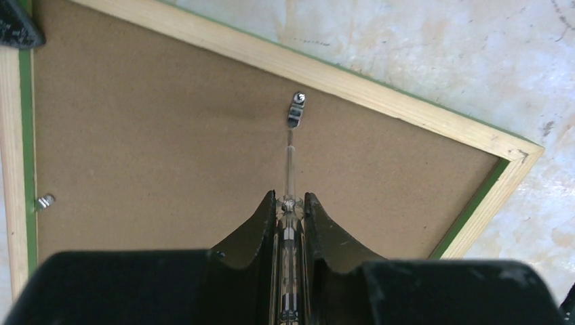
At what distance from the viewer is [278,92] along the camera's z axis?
7.21 inches

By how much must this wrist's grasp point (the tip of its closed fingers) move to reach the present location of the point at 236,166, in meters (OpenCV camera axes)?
(-0.039, -0.017, 0.056)

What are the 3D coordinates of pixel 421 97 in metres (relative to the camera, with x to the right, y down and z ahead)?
(0.085, -0.042, 0.191)

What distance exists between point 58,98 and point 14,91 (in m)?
0.027

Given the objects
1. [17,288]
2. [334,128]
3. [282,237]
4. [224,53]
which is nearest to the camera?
[282,237]

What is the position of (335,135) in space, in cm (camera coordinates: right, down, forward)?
(2.9, -1.8, 19.3)

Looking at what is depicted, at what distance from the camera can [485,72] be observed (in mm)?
183

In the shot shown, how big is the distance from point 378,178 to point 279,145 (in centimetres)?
7.3

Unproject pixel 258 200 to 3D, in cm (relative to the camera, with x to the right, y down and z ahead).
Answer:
(-2.5, 2.8, 21.6)

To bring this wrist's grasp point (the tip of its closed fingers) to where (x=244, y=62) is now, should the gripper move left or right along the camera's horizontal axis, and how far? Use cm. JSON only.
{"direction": "left", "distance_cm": 2.8}

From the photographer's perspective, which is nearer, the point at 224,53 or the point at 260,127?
the point at 224,53

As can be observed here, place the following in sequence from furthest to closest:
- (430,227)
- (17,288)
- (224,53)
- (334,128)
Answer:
(17,288) > (430,227) > (334,128) > (224,53)

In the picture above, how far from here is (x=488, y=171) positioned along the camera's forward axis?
19.8 cm

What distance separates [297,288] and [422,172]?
0.462ft

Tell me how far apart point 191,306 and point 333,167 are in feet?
0.579

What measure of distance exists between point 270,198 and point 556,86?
196 mm

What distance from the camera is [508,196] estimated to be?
20.5 cm

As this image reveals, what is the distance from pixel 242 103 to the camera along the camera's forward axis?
0.612 feet

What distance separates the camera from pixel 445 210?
213 millimetres

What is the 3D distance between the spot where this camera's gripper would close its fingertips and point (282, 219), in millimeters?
31

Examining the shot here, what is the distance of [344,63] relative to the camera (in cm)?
18.4

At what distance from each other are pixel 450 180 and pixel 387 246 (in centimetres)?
6.9

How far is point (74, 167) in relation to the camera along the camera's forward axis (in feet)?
0.691

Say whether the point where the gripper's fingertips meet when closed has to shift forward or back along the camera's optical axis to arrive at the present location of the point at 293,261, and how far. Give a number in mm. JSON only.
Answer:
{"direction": "back", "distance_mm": 46}

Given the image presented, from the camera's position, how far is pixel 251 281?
47mm

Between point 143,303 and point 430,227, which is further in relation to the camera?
point 430,227

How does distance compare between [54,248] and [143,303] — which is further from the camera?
[54,248]
